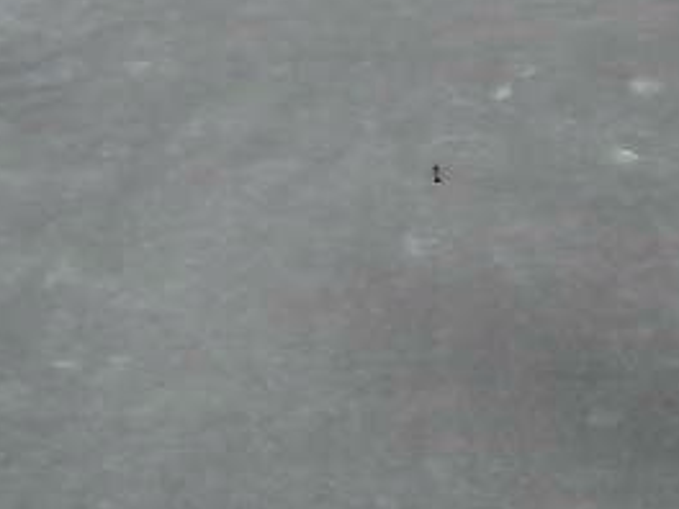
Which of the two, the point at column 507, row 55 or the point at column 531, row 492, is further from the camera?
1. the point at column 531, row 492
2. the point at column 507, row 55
2.
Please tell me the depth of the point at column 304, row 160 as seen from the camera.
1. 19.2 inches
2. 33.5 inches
1.
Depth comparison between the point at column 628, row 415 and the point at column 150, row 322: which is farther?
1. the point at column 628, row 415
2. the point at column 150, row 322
2.
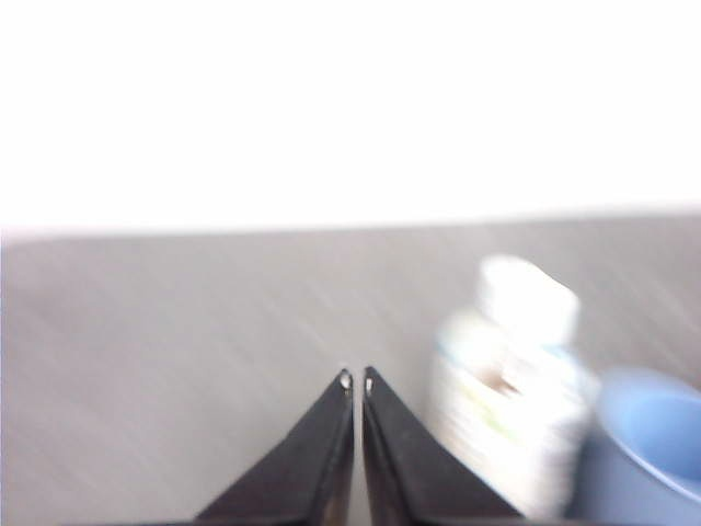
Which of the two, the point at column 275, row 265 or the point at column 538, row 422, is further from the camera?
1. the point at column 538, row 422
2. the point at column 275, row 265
2.
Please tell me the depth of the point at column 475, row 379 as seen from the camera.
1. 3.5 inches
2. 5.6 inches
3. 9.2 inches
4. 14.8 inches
3.
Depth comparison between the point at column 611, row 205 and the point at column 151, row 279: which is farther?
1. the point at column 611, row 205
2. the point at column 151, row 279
1.
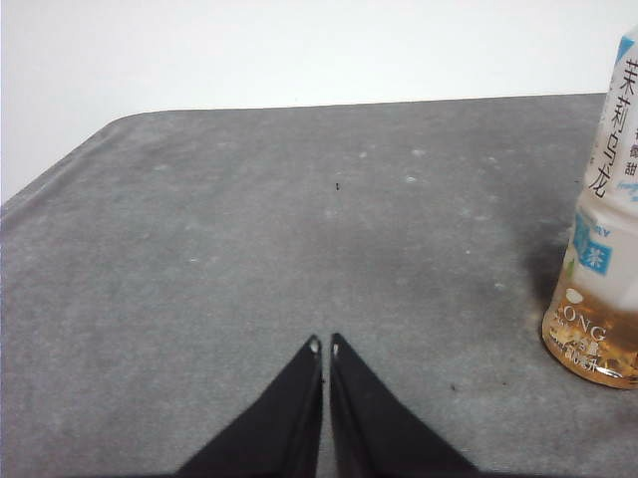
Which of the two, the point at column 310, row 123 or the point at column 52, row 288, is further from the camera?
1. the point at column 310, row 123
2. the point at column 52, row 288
1.
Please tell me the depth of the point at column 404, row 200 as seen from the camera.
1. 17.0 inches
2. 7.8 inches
1.
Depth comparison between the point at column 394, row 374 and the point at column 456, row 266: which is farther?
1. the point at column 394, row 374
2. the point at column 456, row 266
2.
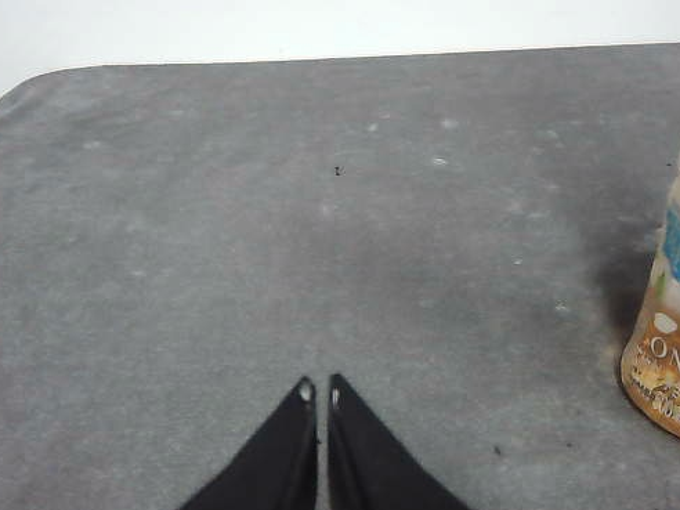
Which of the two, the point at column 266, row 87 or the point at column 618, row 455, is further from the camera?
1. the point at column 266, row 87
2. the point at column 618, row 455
1.
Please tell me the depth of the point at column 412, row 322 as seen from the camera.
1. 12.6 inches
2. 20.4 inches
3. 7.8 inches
1.
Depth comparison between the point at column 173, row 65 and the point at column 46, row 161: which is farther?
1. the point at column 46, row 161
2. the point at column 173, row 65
2.
